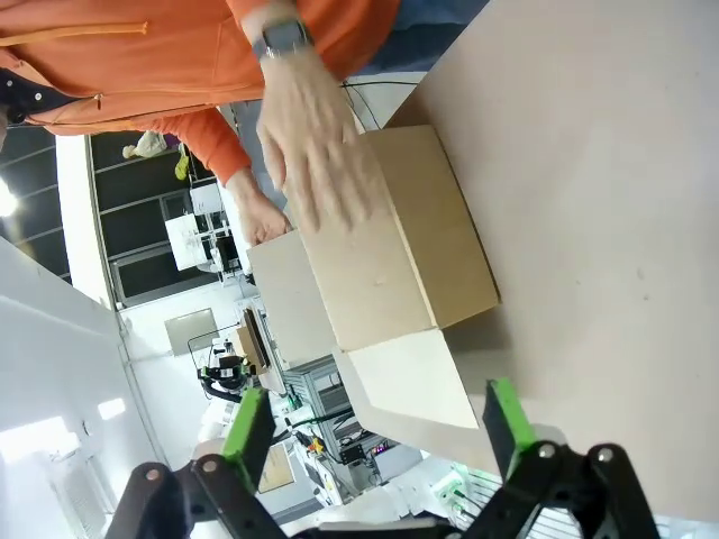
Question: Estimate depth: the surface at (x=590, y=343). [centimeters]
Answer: Roughly 37.8cm.

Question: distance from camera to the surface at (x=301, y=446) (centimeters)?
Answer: Close to 273.2cm.

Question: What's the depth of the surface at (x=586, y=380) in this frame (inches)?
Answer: I'd estimate 15.4in.

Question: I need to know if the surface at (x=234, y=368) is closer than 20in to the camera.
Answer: no

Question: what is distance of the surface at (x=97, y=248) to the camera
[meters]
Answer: 5.202m or so.

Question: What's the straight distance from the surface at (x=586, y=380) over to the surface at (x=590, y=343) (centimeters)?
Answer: 4.7cm or so.

